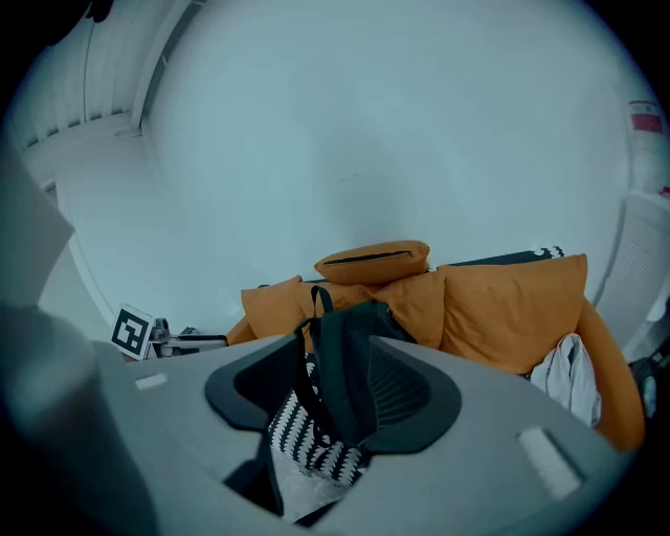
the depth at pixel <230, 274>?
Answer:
From the viewpoint of this photo, pixel <230, 274> is 40.3 in away.
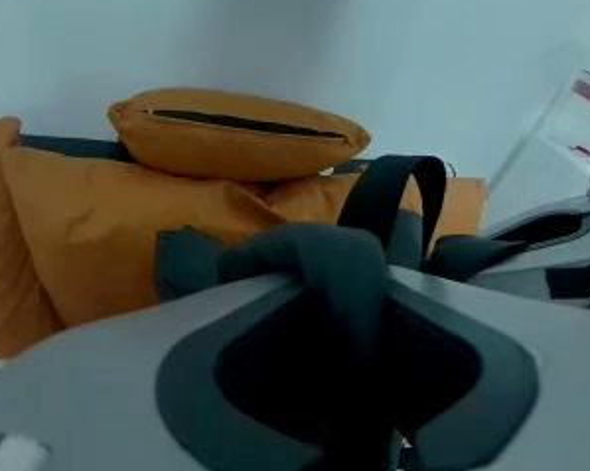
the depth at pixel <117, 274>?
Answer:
From the viewpoint of this photo, pixel <117, 274> is 14.1 in away.
